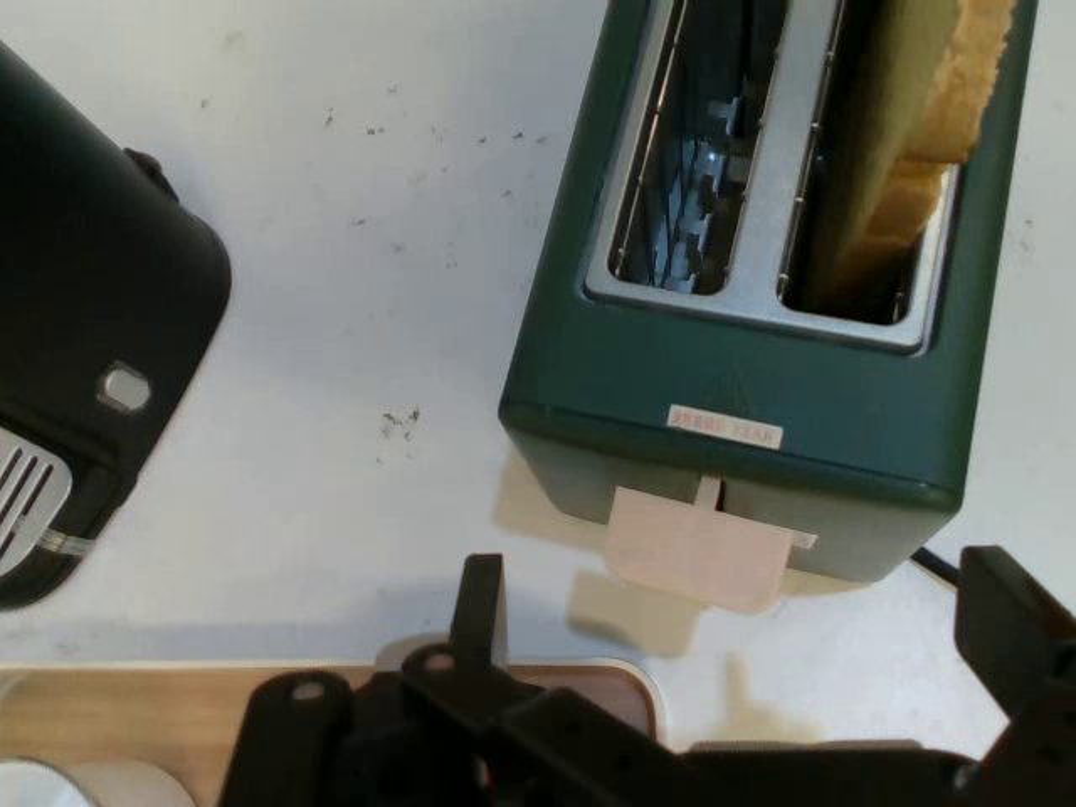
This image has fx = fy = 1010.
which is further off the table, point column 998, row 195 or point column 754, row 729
Point column 998, row 195.
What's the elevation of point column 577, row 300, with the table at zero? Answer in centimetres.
16.0 cm.
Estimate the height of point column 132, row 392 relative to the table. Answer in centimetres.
3.3 cm.
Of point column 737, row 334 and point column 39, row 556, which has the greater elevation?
Point column 737, row 334.
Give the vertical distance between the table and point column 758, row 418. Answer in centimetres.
16.0 cm.
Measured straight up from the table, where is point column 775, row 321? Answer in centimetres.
16.1 cm.
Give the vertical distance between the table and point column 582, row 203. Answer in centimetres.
15.6 cm.
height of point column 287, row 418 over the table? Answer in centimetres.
0.0 cm.
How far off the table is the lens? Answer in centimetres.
42.7 cm.
